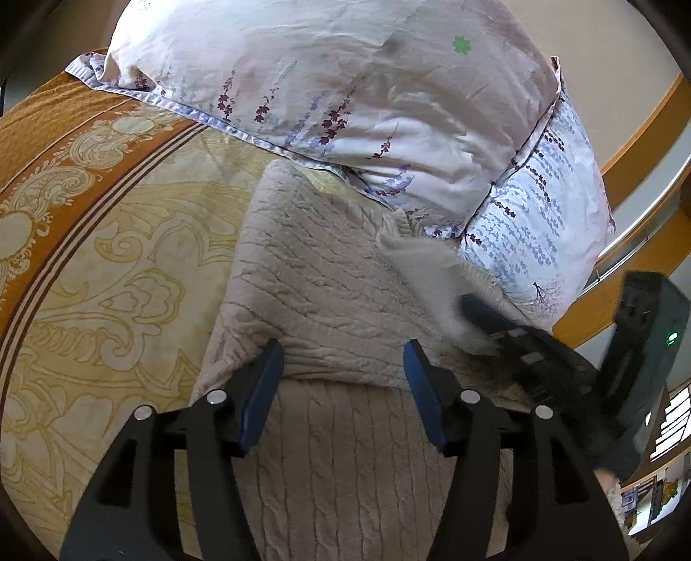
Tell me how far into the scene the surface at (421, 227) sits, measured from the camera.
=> approximately 31.2 cm
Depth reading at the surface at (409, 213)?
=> approximately 29.7 cm
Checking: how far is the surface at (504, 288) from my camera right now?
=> approximately 37.1 cm
